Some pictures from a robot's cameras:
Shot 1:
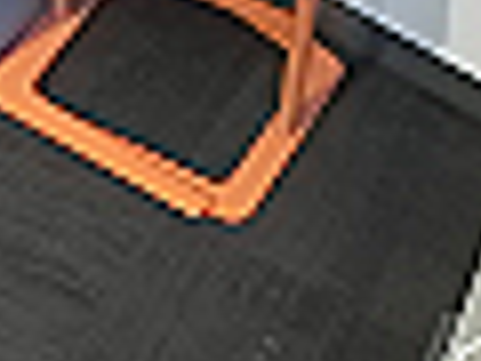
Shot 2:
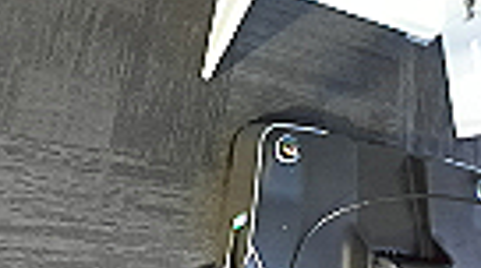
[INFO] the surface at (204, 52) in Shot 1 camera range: 1.37 m
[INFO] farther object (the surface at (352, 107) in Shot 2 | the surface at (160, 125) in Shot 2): The surface at (352, 107) in Shot 2
